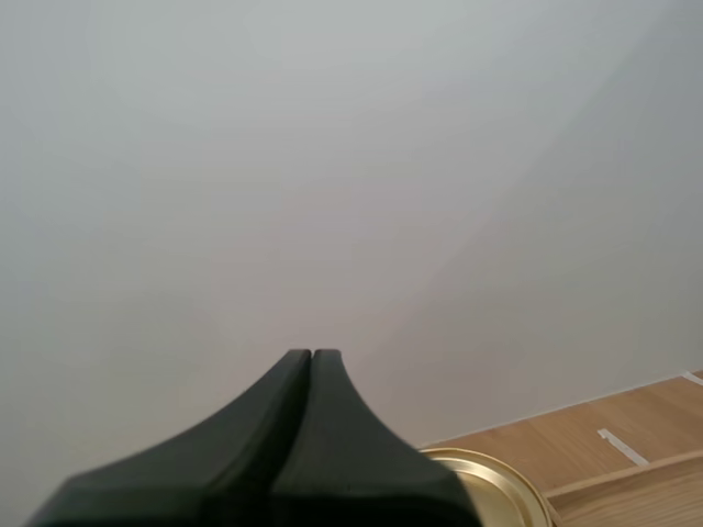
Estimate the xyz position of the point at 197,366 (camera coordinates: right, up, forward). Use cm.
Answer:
(-18.5, -11.9, 48.6)

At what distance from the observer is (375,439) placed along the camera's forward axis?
70mm

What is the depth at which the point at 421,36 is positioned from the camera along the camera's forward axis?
0.453 metres

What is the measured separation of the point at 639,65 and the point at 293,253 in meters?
0.454

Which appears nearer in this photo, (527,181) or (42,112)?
(42,112)

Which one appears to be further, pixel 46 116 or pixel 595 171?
pixel 595 171

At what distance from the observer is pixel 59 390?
0.471m

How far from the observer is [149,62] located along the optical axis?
42.0cm

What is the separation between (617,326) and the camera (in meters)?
0.542

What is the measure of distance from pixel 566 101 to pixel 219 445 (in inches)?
21.16

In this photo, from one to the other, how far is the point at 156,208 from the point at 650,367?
640 mm

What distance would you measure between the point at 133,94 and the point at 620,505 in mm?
601

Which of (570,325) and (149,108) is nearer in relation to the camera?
(149,108)

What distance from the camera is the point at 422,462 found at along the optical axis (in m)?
0.062

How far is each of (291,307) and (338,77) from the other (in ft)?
0.841

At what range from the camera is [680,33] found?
1.608ft

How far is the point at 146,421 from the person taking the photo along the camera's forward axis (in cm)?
49.0

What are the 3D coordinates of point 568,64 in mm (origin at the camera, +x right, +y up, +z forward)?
(237, 225, 479)

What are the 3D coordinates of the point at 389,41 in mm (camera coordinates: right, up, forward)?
(32, 234, 449)

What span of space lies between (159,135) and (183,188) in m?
0.057

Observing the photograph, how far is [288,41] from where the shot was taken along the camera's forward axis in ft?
1.428
